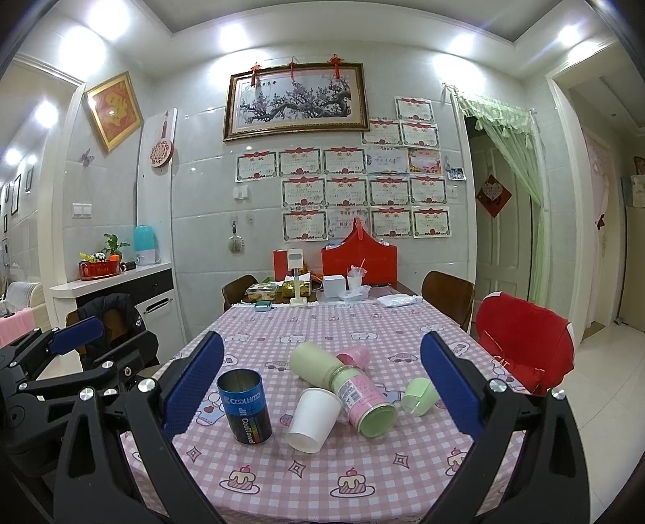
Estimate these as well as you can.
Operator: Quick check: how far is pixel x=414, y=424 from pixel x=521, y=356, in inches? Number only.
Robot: 20.2
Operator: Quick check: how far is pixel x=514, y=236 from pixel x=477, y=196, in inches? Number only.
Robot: 23.2
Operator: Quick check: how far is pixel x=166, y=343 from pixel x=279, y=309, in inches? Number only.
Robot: 40.9
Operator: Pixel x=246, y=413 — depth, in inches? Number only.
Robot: 11.2
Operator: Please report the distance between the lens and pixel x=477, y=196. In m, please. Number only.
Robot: 2.145
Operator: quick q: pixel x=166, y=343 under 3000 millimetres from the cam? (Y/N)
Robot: Y
